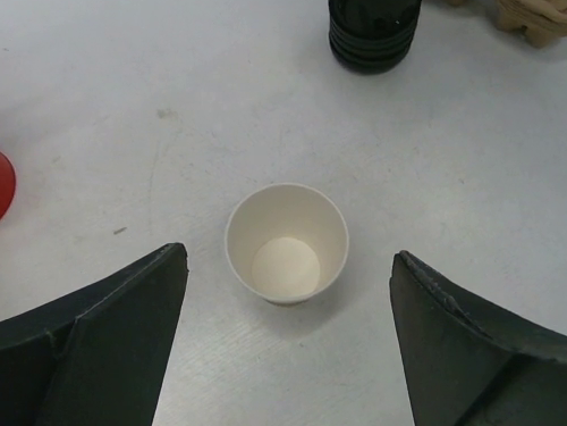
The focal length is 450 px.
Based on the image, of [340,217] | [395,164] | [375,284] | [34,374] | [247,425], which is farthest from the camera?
[395,164]

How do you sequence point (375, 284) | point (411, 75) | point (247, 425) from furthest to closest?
point (411, 75), point (375, 284), point (247, 425)

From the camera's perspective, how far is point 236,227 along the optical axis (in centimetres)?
33.3

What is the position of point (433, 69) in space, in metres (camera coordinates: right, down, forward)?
(0.166, -0.158, 0.481)

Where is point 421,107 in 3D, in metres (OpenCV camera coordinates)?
(0.146, -0.111, 0.463)

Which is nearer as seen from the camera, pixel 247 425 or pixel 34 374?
pixel 34 374

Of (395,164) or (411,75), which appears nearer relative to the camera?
(395,164)

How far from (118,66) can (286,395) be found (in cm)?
37.3

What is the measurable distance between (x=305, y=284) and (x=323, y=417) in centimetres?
10.8

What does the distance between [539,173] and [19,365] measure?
477 millimetres

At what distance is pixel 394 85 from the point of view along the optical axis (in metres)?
0.473

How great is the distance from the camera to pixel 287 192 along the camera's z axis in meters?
0.336

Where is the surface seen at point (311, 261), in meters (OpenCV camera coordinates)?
(0.025, 0.044, 0.402)

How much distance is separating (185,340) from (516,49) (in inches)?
18.48

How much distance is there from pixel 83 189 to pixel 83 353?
1.243 feet

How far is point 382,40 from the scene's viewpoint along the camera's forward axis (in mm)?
416

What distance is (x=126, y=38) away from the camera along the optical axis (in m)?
0.495

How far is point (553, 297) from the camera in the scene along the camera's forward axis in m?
0.389

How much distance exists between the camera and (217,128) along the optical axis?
45.3 centimetres

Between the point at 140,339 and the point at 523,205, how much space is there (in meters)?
0.412

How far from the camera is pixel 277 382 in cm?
36.4

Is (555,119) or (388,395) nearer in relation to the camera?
(388,395)

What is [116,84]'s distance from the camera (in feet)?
1.548
